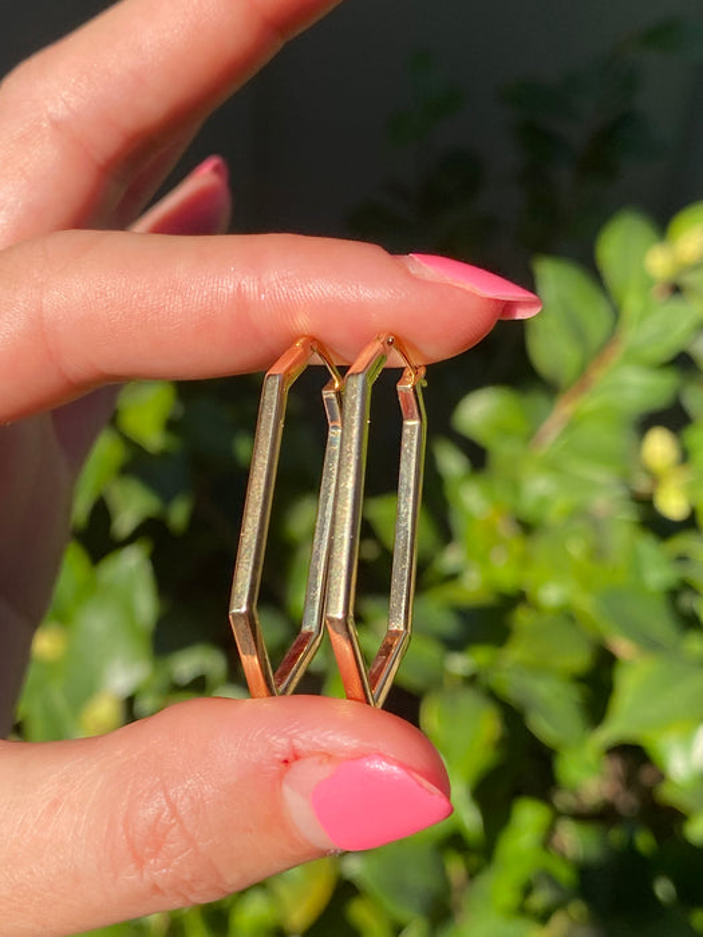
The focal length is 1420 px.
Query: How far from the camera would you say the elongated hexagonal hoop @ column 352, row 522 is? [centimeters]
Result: Around 14 cm.
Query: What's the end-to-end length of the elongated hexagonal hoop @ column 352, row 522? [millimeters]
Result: Around 37 mm.
